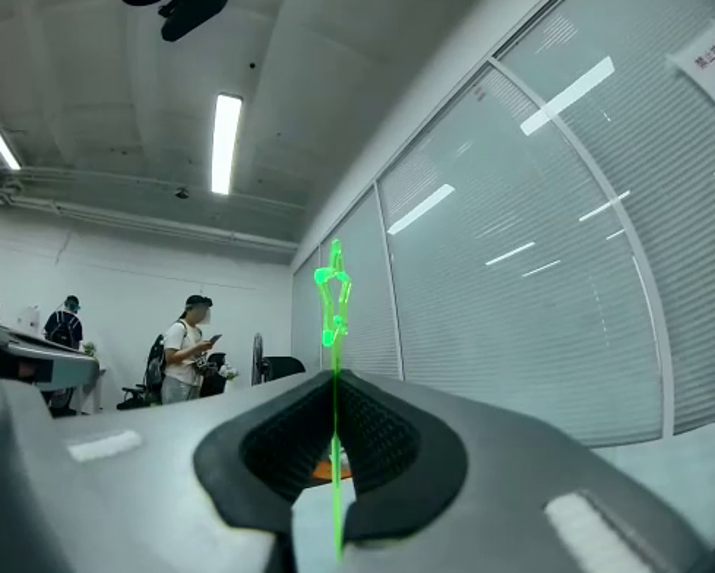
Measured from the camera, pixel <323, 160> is 281.5cm away.
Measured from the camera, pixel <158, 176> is 255.4cm away.
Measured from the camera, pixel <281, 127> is 225.4cm away.
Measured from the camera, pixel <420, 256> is 120.5cm away.
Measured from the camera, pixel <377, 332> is 145.5cm away.
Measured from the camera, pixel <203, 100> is 169.9cm away.
